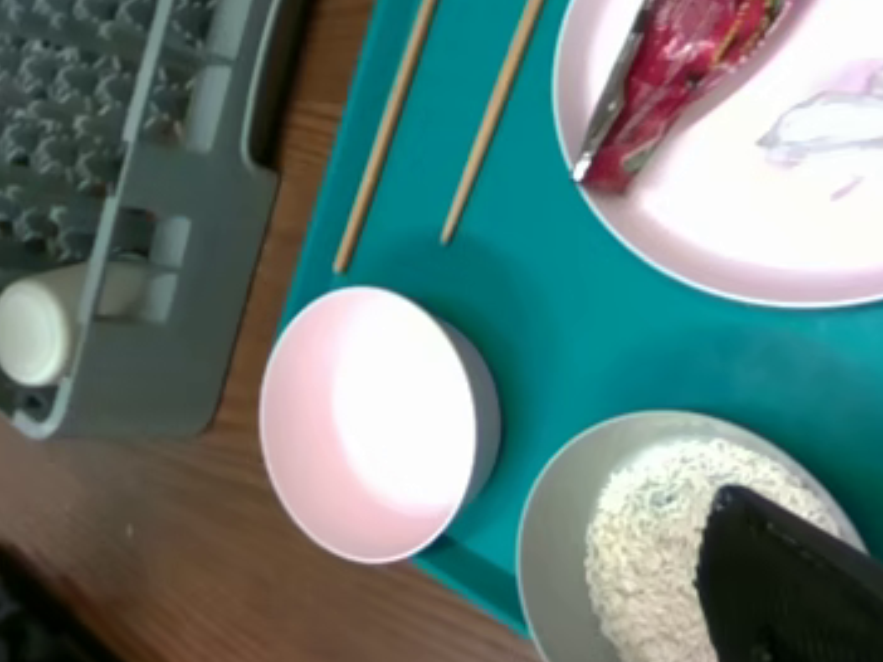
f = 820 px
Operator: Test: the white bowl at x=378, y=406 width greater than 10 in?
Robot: No.
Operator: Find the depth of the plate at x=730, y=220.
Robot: 12.4 in.
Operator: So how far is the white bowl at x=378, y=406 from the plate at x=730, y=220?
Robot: 6.9 in.
